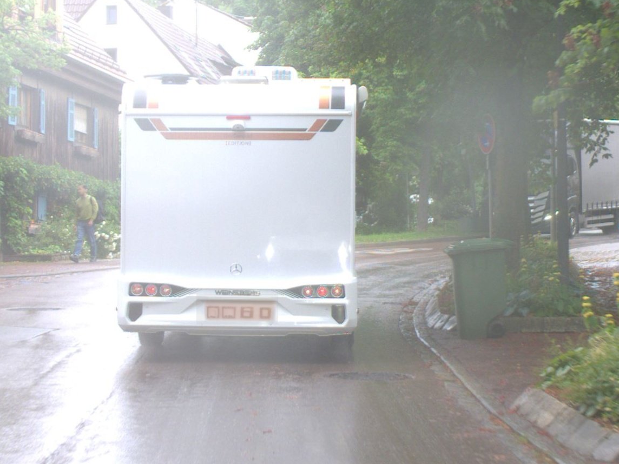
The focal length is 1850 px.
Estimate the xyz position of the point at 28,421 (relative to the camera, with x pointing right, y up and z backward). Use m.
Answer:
(-1.92, -1.28, -12.59)

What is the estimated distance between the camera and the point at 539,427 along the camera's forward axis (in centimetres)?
1267

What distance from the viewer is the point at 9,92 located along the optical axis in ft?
123

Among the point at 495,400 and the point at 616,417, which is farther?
the point at 495,400

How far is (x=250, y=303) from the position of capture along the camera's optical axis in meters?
16.9

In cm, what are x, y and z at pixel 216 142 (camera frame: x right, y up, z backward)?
(-85, 81, -1688)

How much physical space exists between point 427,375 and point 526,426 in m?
3.74

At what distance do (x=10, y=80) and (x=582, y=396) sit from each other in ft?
83.7

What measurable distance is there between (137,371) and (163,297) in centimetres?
71

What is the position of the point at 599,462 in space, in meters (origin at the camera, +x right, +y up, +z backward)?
(1.65, -1.31, -10.61)

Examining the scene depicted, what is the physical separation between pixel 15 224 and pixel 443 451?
33.1 m

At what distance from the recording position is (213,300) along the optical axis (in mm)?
16850

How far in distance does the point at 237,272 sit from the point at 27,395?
10.8 feet

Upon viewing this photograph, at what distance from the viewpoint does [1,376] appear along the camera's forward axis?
610 inches

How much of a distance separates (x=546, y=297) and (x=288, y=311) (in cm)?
511

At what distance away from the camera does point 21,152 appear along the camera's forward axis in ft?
145

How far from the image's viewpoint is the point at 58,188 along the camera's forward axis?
156 feet

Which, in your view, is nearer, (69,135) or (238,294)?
(238,294)

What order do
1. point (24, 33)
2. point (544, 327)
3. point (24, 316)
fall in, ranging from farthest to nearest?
point (24, 33)
point (24, 316)
point (544, 327)

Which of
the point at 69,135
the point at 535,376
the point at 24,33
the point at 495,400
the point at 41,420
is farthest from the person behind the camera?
the point at 69,135

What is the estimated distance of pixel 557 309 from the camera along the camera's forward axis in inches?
827

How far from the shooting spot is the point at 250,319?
1681 cm

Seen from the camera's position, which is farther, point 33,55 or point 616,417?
point 33,55
